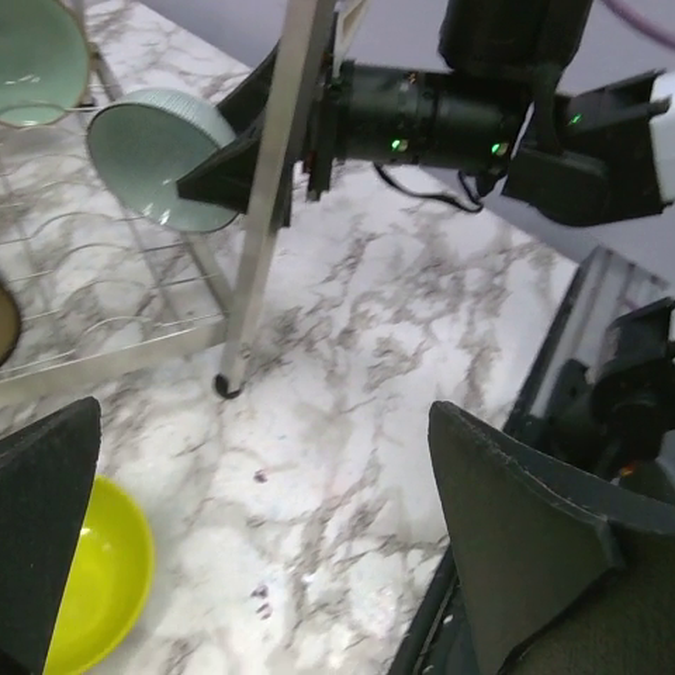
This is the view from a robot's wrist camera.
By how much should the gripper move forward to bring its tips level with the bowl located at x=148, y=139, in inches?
About 9.8 inches.
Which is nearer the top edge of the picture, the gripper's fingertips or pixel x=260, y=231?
Pixel x=260, y=231.
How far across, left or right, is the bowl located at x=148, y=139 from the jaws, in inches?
Left 3.3 inches.
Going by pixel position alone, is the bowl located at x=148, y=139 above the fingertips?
Yes.
